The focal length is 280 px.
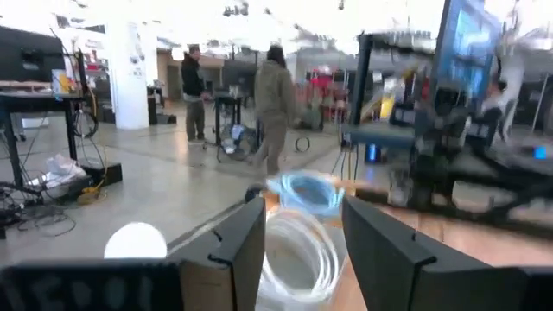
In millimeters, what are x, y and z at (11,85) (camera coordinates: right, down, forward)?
(-2090, -569, 2167)

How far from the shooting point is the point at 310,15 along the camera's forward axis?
4172 mm

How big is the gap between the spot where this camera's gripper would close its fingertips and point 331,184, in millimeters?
537

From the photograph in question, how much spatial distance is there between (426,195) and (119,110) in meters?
5.391

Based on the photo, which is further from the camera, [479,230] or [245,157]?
[245,157]

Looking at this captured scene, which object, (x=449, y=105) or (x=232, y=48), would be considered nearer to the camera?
(x=449, y=105)

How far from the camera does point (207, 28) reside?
457.7cm

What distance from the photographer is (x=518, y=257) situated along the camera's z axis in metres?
0.524

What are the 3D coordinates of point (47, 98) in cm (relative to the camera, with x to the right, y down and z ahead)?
(-207.5, -53.5, 247.5)

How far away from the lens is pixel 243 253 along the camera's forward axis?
69 millimetres

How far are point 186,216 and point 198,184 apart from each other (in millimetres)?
829

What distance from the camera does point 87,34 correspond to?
446.9 cm

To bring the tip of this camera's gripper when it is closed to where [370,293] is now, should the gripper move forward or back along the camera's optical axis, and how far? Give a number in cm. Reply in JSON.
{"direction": "back", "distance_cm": 2.8}

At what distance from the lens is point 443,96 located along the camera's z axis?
1.911 feet

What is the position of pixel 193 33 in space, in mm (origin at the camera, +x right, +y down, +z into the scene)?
(-1441, -2091, 4668)

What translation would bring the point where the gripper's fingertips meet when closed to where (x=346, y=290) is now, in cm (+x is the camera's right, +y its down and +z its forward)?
(9.3, 18.3, 31.5)

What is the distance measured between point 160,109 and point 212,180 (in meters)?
3.172

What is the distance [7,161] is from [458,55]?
388.6 centimetres

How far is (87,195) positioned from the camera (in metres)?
2.906

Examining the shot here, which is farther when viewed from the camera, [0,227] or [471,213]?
[0,227]

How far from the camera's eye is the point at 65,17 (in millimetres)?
4020

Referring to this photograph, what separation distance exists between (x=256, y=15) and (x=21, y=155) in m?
3.588

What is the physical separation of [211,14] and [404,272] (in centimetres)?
512.9

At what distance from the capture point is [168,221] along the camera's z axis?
247.5 centimetres

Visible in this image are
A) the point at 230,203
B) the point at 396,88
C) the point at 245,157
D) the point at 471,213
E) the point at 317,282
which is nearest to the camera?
the point at 317,282

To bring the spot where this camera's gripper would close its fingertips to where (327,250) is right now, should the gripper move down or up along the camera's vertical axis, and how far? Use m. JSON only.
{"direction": "down", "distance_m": 0.122}

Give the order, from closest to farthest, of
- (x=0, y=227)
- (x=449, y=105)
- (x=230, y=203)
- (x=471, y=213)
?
(x=449, y=105), (x=471, y=213), (x=0, y=227), (x=230, y=203)
